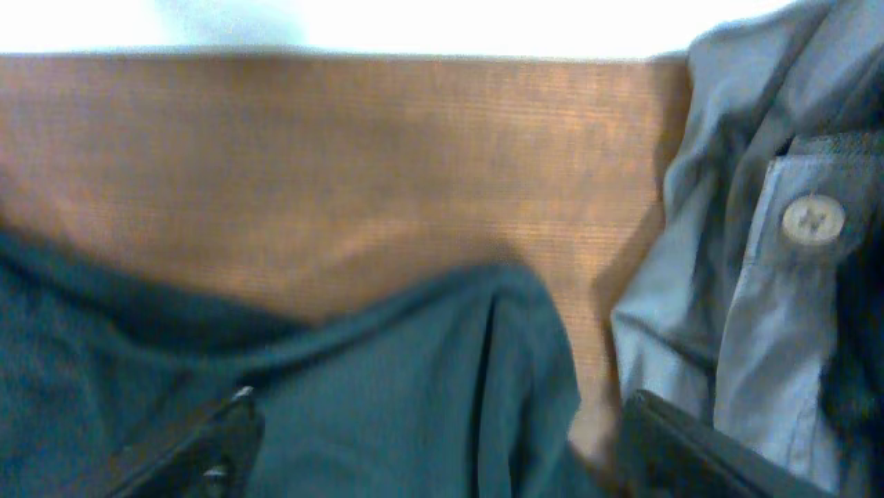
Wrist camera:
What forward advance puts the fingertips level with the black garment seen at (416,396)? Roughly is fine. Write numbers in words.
seven centimetres

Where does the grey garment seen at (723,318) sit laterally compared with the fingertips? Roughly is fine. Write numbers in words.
ten centimetres to the right

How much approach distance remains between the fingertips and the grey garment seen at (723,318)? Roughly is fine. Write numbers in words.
six centimetres

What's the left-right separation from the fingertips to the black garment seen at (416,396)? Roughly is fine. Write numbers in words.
one centimetre to the left

